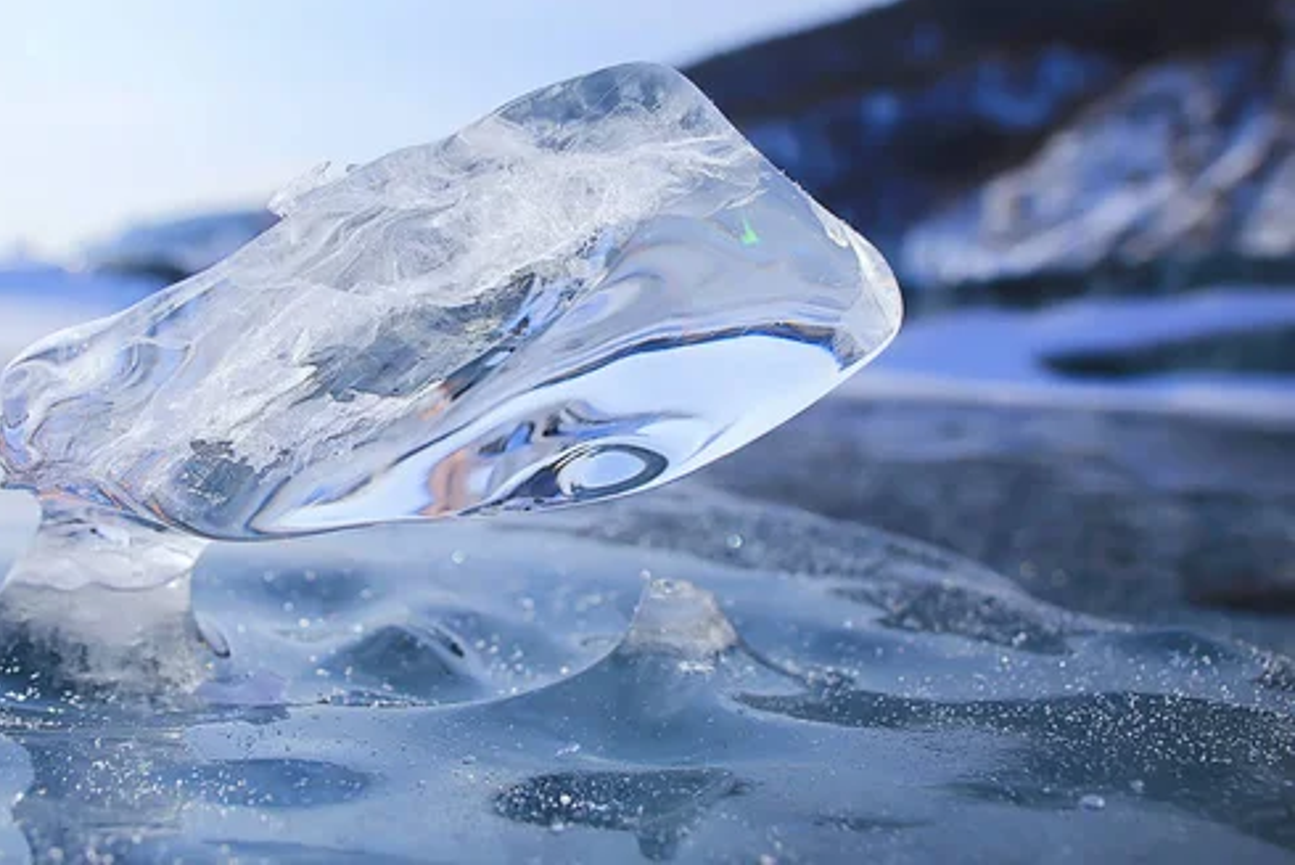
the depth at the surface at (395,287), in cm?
47.8 centimeters
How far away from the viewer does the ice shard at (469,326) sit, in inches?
18.6 inches
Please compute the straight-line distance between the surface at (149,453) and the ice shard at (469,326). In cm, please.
8.0 centimeters
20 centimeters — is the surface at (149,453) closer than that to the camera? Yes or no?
No
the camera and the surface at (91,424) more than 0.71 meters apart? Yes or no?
No
